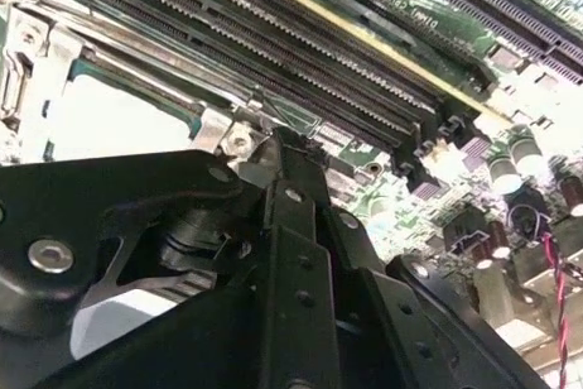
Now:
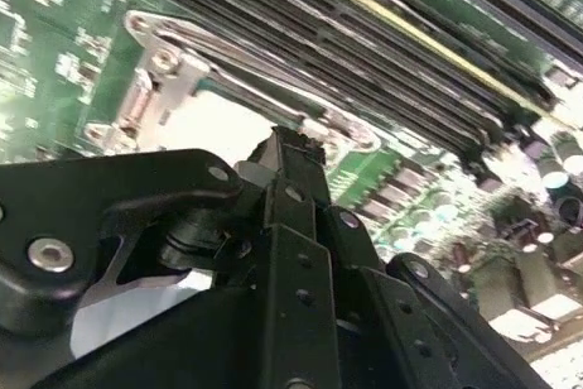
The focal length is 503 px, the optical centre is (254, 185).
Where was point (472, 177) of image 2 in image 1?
[405, 180]
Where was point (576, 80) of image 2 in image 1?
[524, 60]
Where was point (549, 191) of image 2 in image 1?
[504, 197]
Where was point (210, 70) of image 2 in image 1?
[84, 49]
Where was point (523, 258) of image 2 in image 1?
[480, 274]
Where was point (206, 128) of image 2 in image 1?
[96, 120]
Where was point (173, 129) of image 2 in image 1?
[57, 121]
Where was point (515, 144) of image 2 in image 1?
[452, 140]
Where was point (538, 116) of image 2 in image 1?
[476, 106]
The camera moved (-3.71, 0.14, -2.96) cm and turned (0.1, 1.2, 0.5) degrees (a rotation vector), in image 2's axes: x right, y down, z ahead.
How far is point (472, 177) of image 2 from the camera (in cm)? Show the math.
Same point in image 1: (405, 180)
Lens distortion: small
Corrected for the turn = (405, 180) rotated by (-0.1, -1.2, -0.5) degrees = (394, 180)
Parallax in x = 394 - 472 = -78 px
Pixels from centre = 394 - 254 = 140 px
Depth = (focal length * move right - pixels from centre * move ahead) / parallax = (503 * (-3.71) - 140 * (-2.96)) / (-78) = (-1866.13 - (-414.4)) / (-78) = -1451.73 / (-78) = 18.6 cm
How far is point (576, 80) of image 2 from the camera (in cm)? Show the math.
Same point in image 1: (524, 60)
Lens distortion: small
Corrected for the turn = (524, 60) rotated by (-0.1, -1.2, -0.5) degrees = (509, 60)
Parallax in x = 509 - 576 = -67 px
Pixels from centre = 509 - 254 = 255 px
Depth = (focal length * move right - pixels from centre * move ahead) / parallax = (503 * (-3.71) - 255 * (-2.96)) / (-67) = (-1866.13 - (-754.8)) / (-67) = -1111.33 / (-67) = 16.6 cm
